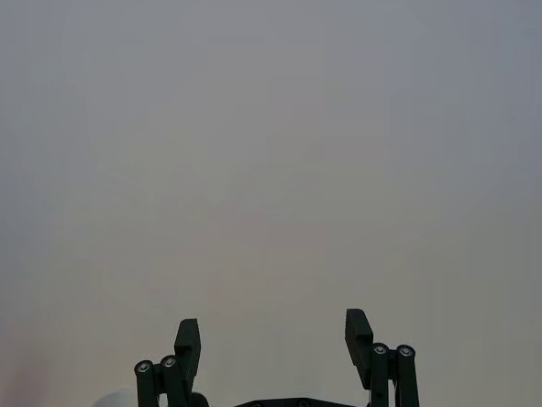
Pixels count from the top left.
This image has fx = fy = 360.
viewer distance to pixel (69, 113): 40.1 cm
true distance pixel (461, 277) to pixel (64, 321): 44.3 cm
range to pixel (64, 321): 41.2 cm
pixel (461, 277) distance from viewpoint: 37.2 cm
